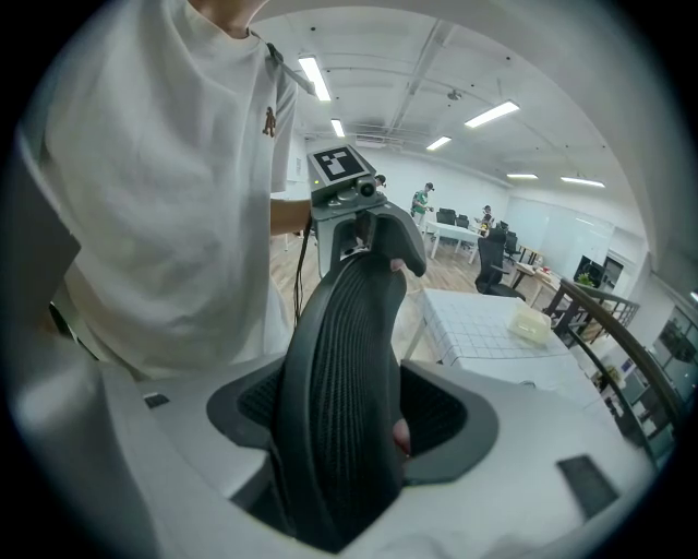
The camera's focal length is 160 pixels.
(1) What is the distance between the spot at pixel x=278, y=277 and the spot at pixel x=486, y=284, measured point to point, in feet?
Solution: 9.4 ft
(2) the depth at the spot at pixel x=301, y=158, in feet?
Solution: 16.7 ft
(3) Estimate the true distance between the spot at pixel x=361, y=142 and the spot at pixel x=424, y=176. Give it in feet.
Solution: 8.2 ft
